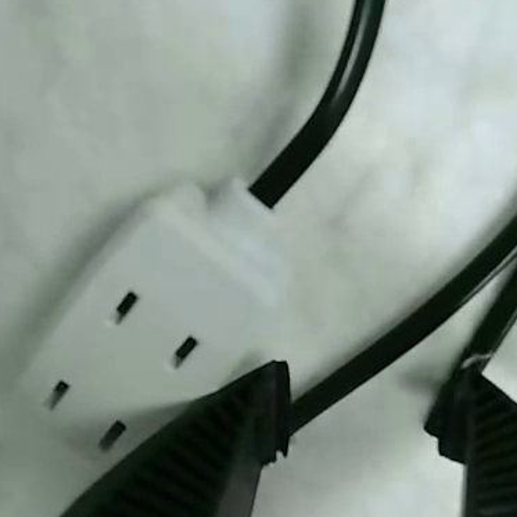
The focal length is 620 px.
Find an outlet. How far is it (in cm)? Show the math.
Pixel: (161, 318)
Edges: (93, 259), (231, 376)
Apparent span = sqrt((231 - 93)^2 + (376 - 259)^2) = 181 px
Physical span: about 3.1 cm
Depth = focal length * physical span / apparent span = 620 * 3.1 / 181 = 10.6 cm
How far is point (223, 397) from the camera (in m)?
0.110
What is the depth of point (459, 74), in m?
0.093
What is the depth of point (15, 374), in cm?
11.5
